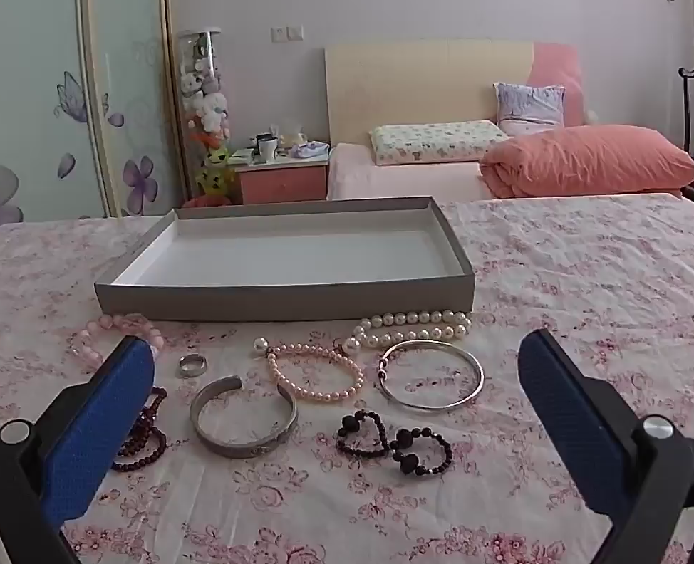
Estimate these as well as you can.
please estimate depth for the spot at (504, 16)
(in mm)
Answer: 2031
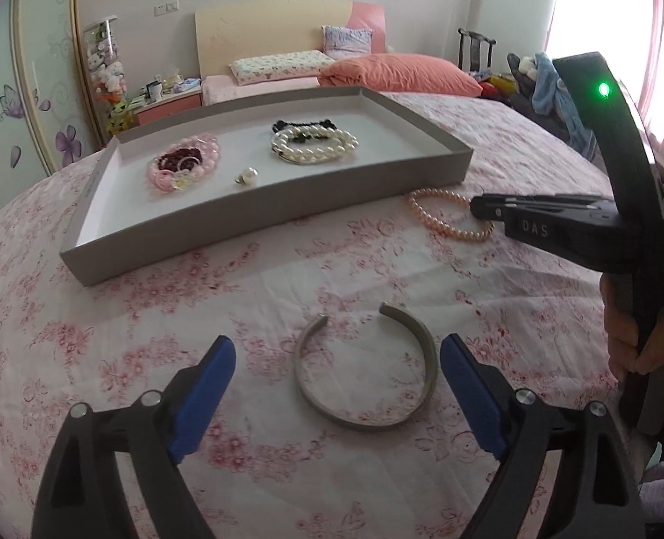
please estimate depth for the spot at (277, 158)
(in mm)
Answer: 246
